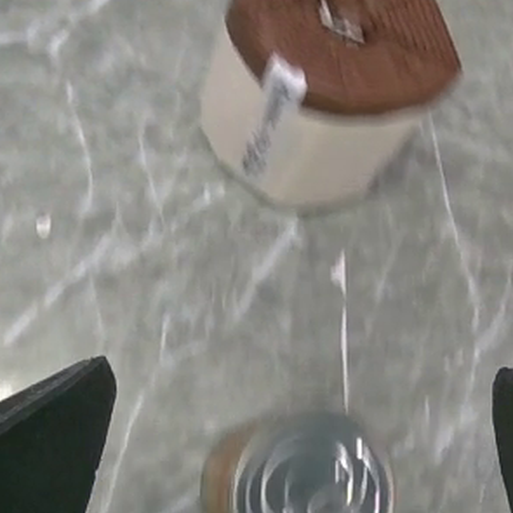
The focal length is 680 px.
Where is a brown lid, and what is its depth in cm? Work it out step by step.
Position in the image: (334, 6)
Opposite edges: (226, 26), (446, 26)
Size in pixels = 446 - 226 = 220 px
Actual size ~ 11.6 cm
Depth = focal length * actual size / size in pixels = 680 * 11.6 / 220 = 35.9 cm
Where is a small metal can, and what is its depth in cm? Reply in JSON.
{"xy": [296, 486], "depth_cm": 28.6}
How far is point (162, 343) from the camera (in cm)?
39.0
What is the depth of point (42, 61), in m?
0.405
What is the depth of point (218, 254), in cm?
41.1
